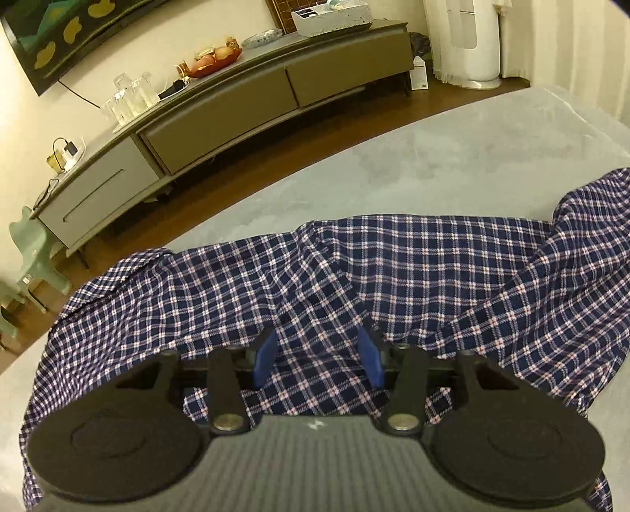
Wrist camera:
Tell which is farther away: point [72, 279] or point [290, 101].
point [72, 279]
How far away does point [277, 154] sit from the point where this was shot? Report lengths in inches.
42.9 in
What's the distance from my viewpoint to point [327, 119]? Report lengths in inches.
45.1 in
